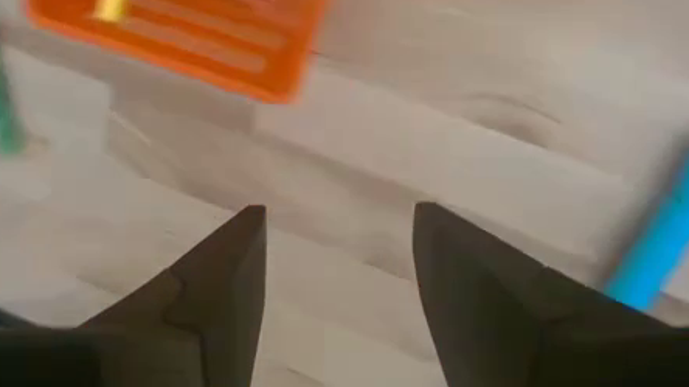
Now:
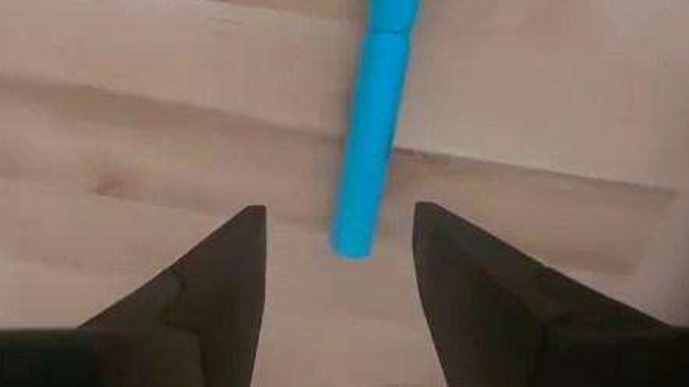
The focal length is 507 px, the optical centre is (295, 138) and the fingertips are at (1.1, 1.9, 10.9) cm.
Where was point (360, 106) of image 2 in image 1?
[643, 254]
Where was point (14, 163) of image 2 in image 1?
[307, 224]
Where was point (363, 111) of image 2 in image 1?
[645, 258]
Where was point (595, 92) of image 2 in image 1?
out of view
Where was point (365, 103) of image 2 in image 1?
[649, 253]
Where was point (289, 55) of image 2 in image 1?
[583, 196]
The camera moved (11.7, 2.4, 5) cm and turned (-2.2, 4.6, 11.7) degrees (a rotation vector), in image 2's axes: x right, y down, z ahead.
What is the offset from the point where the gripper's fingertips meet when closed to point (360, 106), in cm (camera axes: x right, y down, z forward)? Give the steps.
Same point in image 1: (643, 254)
Lens distortion: small
Without the rotation = (643, 254) rotated by (2.2, -4.6, -11.7) degrees = (598, 164)
Disparity in x = 598 − 360 = 238 px
Pixels from centre = 598 − 295 = 303 px
Depth = (focal length × move right − pixels from centre × move ahead) ÷ disparity = (507 × 11.7 − 303 × 5) ÷ 238 = (5931.9 − 1515) ÷ 238 = 4416.9 ÷ 238 = 18.6 cm
Right of the camera = (x − centre x) × depth ÷ focal length = (360 − 295) × 18.6 ÷ 507 = 2.4 cm
Down from the camera = (y − centre y) × depth ÷ focal length = (106 − 138) × 18.6 ÷ 507 = -1.2 cm
From the fingertips = (right, down, depth) − fingertips = (2.4, -1.2, 18.6) − (1.1, 1.9, 10.9) = (1.3, -3.1, 7.7) cm
Between the fingers? no
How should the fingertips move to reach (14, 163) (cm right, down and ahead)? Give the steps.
Same point in image 1: (307, 224)
Lens distortion: small
Without the rotation = (307, 224) rotated by (2.2, -4.6, -11.7) degrees = (282, 204)
Disparity in x = 282 − 14 = 268 px
Pixels from centre = 282 − 295 = -13 px
Depth = (focal length × move right − pixels from centre × move ahead) ÷ disparity = (507 × 11.7 − (-13) × 5) ÷ 268 = (5931.9 − (-65)) ÷ 268 = 5996.9 ÷ 268 = 22.4 cm
Right of the camera = (x − centre x) × depth ÷ focal length = (14 − 295) × 22.4 ÷ 507 = -12.4 cm
Down from the camera = (y − centre y) × depth ÷ focal length = (163 − 138) × 22.4 ÷ 507 = 1.1 cm
From the fingertips = (right, down, depth) − fingertips = (-12.4, 1.1, 22.4) − (1.1, 1.9, 10.9) = (-13.5, -0.8, 11.5) cm
Between the fingers? no
